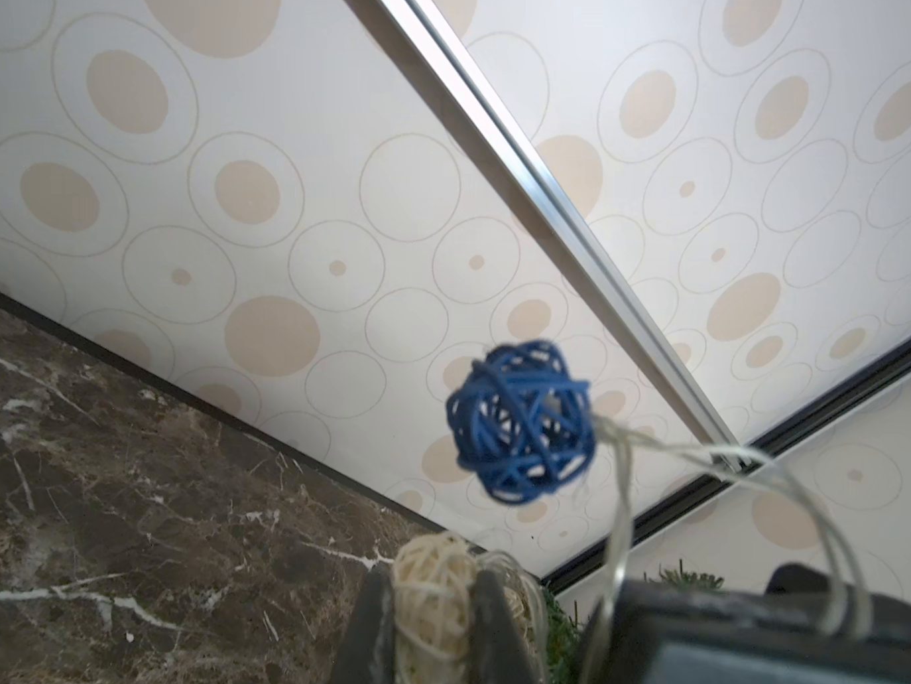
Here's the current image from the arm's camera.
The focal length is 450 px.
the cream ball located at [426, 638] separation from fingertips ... 0.5 inches
